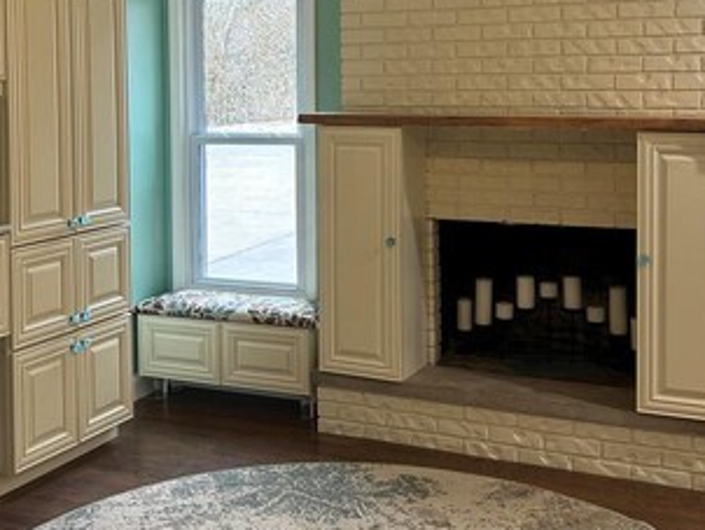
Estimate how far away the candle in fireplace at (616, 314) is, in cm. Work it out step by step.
Edges: (618, 285), (618, 337)
Real span: about 22.6 cm
Span in pixels = 337 - 285 = 52 px
Focal length: about 1130 px
Depth = focal length * real span / span in pixels = 1130 * 22.6 / 52 = 491.1 cm
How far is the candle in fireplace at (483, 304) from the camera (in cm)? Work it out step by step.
Edges: (483, 277), (483, 326)
Real span: about 22.7 cm
Span in pixels = 326 - 277 = 49 px
Depth = focal length * real span / span in pixels = 1130 * 22.7 / 49 = 523.5 cm
